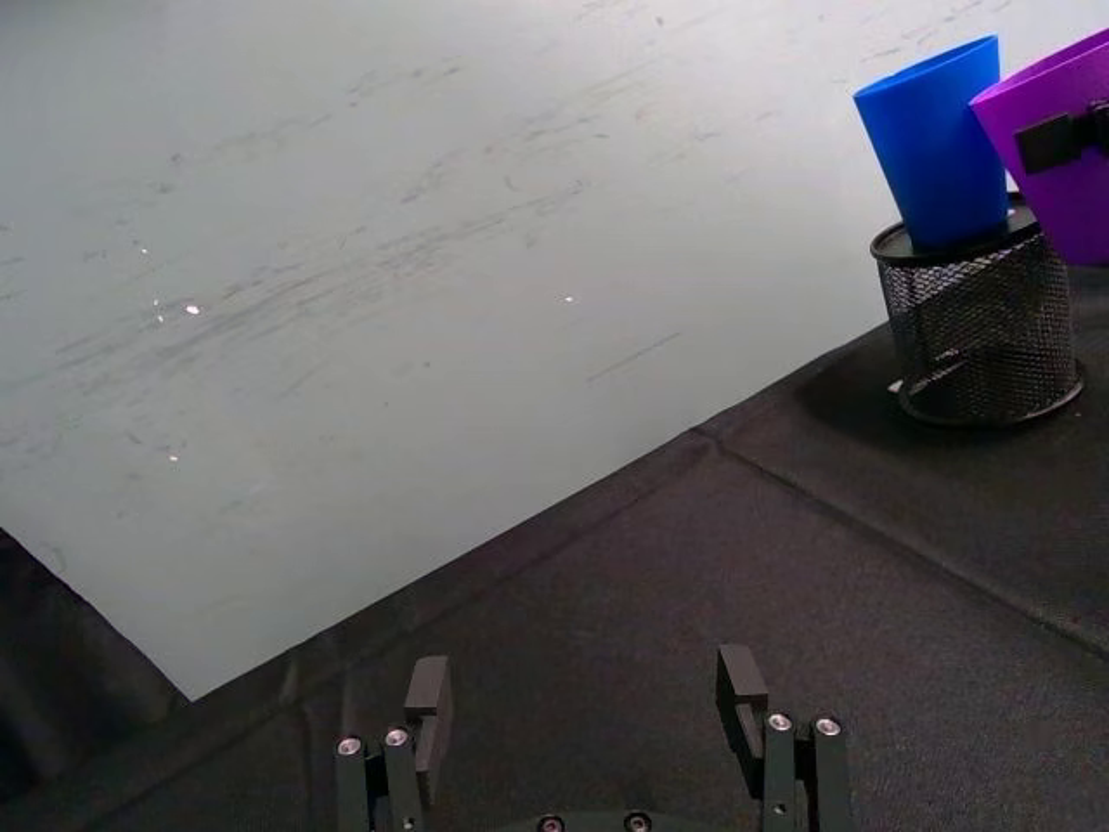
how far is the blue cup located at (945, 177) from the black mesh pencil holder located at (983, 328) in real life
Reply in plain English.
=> Roughly 0.076 m.
